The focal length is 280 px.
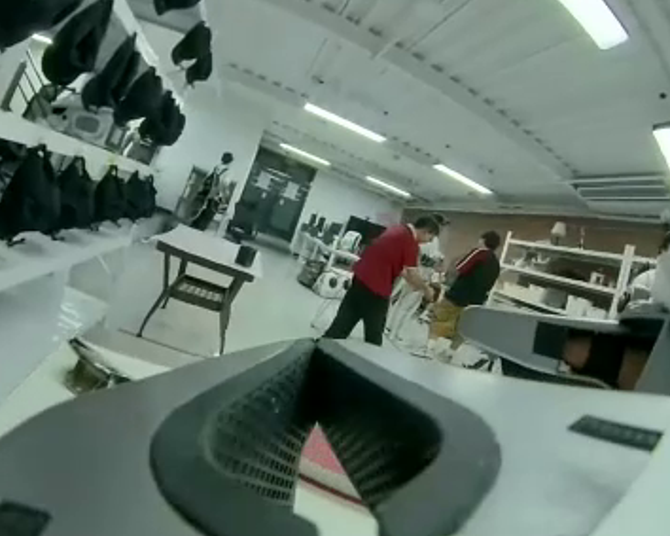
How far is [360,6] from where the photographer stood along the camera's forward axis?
1.767 m

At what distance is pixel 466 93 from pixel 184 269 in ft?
10.524

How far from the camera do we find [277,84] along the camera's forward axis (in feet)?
12.096

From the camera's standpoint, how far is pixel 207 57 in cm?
123.1

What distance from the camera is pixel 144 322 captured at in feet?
5.390

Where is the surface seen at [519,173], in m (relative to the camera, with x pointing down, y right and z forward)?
(-1.419, 3.070, 4.106)

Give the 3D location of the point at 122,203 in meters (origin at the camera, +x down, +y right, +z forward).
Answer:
(-0.220, -0.839, 0.932)

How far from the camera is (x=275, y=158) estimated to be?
4597 millimetres

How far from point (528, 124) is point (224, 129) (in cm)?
434.1

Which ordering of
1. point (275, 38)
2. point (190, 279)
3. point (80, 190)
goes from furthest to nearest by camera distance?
point (275, 38) → point (190, 279) → point (80, 190)

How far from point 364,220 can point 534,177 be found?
3.092 metres

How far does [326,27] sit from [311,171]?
9.757ft

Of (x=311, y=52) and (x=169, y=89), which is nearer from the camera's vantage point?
(x=169, y=89)

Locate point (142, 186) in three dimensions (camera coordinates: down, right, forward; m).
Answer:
(-0.363, -0.939, 1.175)

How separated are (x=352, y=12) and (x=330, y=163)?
2.839 metres

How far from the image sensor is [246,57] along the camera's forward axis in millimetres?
3071

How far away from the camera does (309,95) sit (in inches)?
151.21

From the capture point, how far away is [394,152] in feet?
15.740

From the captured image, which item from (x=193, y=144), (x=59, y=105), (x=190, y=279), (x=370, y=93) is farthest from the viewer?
(x=193, y=144)

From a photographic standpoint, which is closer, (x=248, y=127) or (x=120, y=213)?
(x=120, y=213)

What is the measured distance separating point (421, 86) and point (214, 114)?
10.553ft

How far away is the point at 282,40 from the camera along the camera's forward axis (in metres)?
2.519

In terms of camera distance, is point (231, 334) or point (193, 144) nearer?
point (231, 334)
